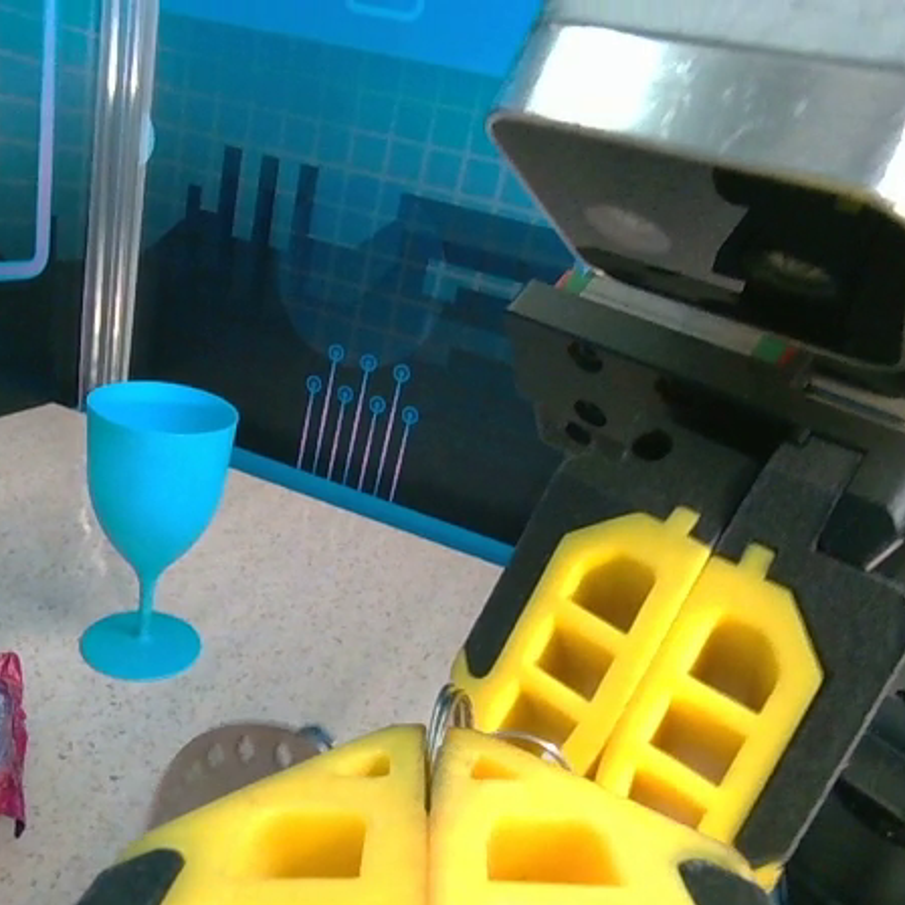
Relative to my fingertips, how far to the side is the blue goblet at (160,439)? About 14.1 centimetres to the left, I think.
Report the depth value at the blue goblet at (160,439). About 40.8 centimetres from the camera.
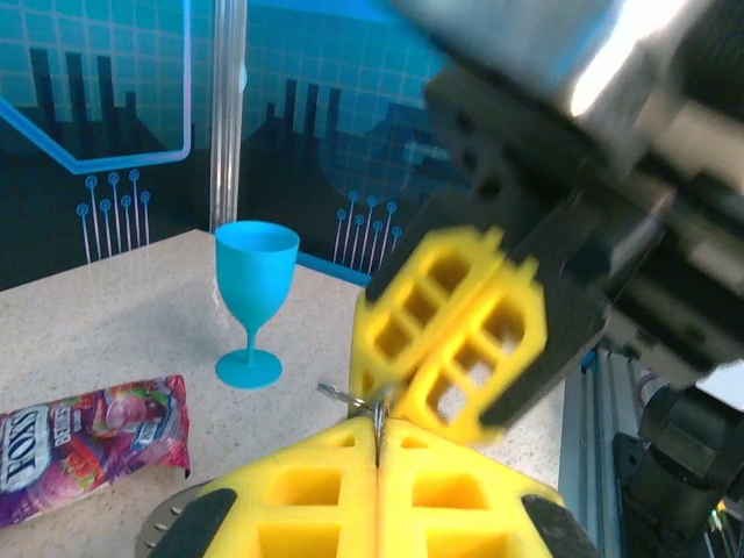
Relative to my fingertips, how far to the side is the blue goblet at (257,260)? About 11.3 centimetres to the left, I think.
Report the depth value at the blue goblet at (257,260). About 42.0 centimetres from the camera.
